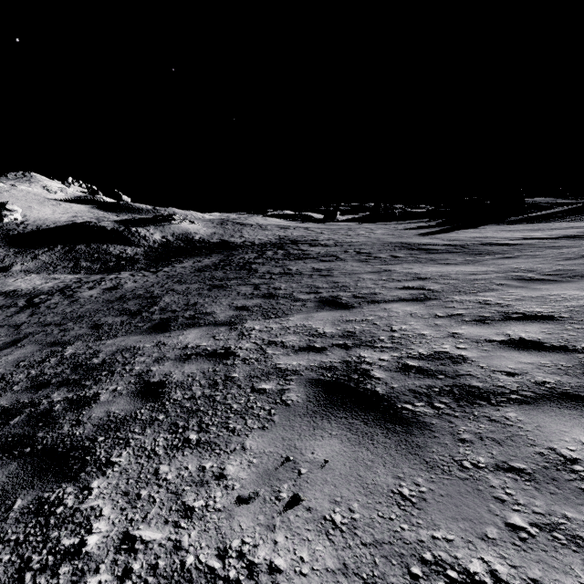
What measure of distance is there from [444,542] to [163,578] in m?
1.22

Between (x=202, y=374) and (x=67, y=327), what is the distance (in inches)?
281

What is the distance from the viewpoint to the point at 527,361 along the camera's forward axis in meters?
2.64

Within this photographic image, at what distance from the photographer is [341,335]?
4.33 metres

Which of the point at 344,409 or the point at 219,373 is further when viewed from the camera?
the point at 219,373

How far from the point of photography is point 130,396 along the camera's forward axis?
11.4ft

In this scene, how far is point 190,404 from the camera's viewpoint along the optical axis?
9.80ft

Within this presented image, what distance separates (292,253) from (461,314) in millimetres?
15503

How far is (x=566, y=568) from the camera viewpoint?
1.04m

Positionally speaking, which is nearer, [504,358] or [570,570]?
[570,570]

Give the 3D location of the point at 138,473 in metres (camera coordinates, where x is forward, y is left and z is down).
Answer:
(2.06, 1.09, 1.28)

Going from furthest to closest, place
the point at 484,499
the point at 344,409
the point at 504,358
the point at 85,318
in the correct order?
the point at 85,318 → the point at 504,358 → the point at 344,409 → the point at 484,499

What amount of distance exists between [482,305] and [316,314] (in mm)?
2911

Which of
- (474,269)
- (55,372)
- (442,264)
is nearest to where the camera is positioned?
(55,372)

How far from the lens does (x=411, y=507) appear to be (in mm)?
1397

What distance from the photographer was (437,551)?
1.18m

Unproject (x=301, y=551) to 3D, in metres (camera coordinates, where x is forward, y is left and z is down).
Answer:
(1.29, -0.04, 1.14)

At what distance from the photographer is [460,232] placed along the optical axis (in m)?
25.6

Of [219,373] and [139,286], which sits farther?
[139,286]

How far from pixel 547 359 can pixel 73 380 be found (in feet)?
19.6

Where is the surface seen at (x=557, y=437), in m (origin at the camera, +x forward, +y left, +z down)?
(1.66, -1.51, 0.83)

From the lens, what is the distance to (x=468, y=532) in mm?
1234

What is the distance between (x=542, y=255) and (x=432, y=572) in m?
10.5
